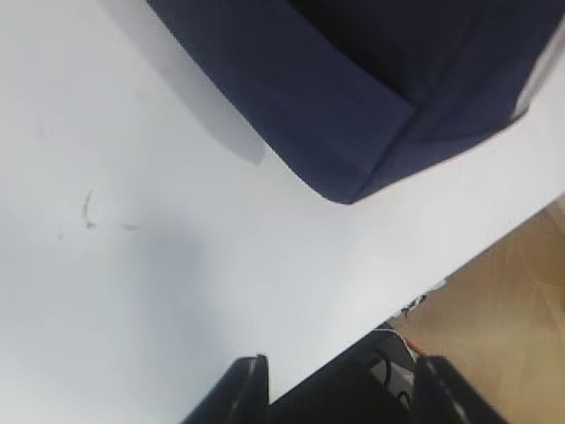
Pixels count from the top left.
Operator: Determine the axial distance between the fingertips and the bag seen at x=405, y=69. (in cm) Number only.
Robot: 12.2
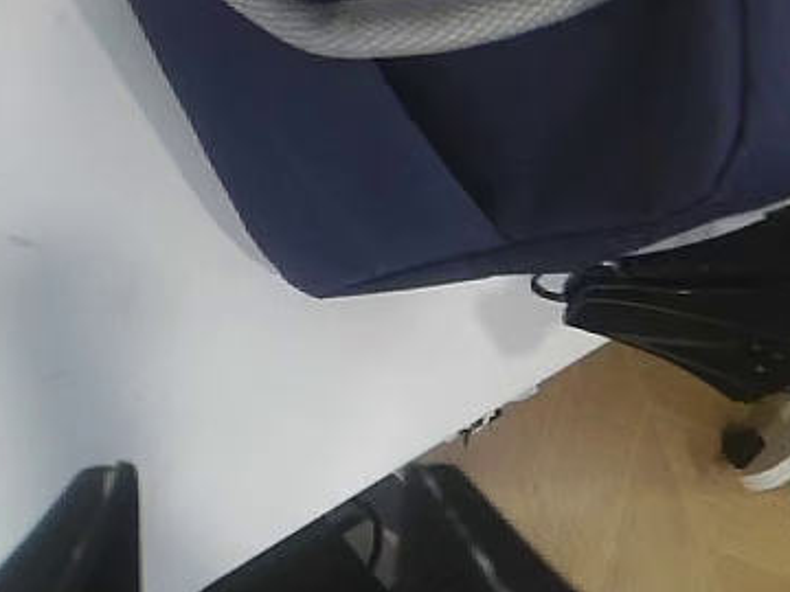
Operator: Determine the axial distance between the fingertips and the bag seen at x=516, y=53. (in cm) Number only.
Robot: 14.6
